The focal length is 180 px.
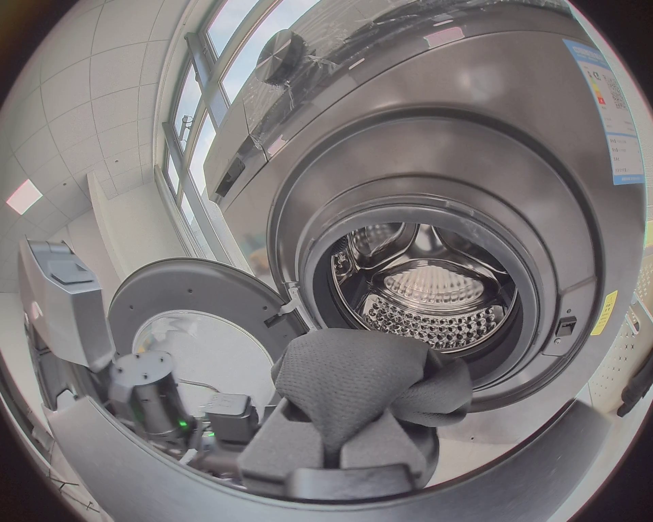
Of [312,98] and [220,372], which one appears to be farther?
[220,372]

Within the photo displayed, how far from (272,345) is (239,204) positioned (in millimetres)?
259

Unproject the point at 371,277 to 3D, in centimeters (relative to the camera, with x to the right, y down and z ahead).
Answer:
(15.0, 5.6, 58.4)

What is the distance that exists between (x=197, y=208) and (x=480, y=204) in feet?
9.755

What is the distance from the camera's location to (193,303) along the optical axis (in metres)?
0.247

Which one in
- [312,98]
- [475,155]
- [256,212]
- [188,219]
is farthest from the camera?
[188,219]

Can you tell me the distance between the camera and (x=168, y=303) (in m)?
0.232

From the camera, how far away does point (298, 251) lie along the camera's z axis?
25.4 cm

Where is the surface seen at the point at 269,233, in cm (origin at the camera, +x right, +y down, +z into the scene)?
(-8.7, -4.2, 26.2)

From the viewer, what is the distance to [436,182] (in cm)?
11.8

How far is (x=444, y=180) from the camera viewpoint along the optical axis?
0.373ft

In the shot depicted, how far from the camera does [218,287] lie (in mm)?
259

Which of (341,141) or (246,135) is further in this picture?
(246,135)

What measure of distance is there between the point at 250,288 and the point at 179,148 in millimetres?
2913

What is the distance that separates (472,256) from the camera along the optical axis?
0.362m

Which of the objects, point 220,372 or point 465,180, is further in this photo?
point 220,372

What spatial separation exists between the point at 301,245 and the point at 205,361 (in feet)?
0.950

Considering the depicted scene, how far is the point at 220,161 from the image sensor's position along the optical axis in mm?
238

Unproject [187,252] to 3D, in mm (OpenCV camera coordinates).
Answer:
(-2646, -160, 2828)

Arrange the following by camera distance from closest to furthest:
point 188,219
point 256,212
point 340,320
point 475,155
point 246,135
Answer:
point 475,155
point 246,135
point 256,212
point 340,320
point 188,219

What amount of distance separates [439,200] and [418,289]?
0.442 meters

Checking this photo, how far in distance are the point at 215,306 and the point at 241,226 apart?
150mm

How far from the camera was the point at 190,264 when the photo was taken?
0.814 feet
